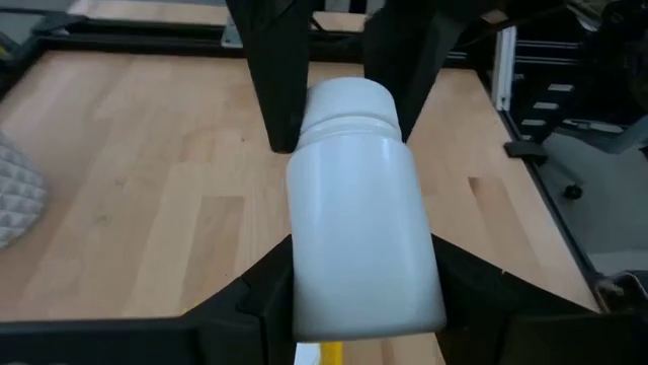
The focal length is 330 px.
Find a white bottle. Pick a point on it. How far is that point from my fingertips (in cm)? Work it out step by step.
Where the fingertips would meet: pixel (357, 243), depth ≈ 11.0 cm
White bottle: pixel (368, 287), depth ≈ 7.1 cm
Forward = object depth - fingertip depth = 7.1 - 11.0 = -3.9 cm
Right of the fingertips ≈ -0.1 cm
Down from the fingertips ≈ 0.3 cm
Distance = √(forward² + right² + down²) = √((-3.9)² + (-0.1)² + 0.3²) = 3.9 cm
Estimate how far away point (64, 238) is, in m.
0.335
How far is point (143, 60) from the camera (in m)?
0.534
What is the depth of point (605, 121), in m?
1.147
